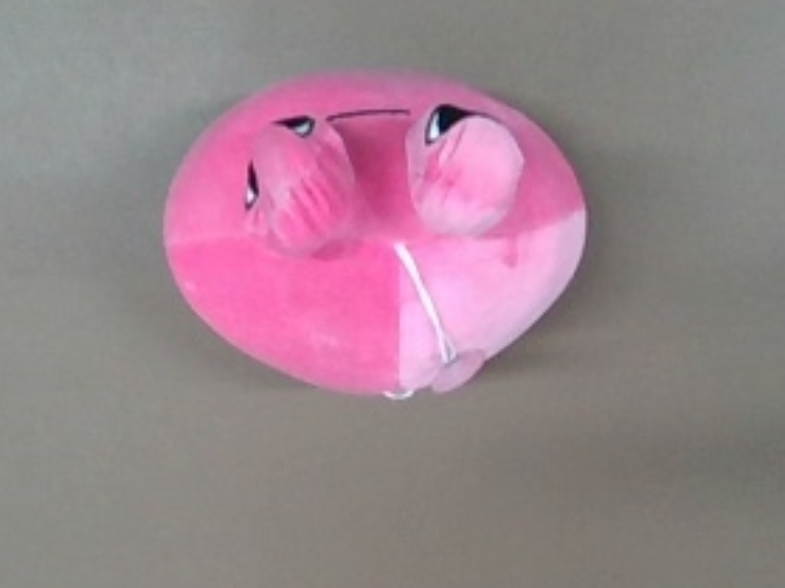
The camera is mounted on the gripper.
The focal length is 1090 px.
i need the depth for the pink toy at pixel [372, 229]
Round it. 43 cm
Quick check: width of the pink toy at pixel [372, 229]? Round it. 17 cm
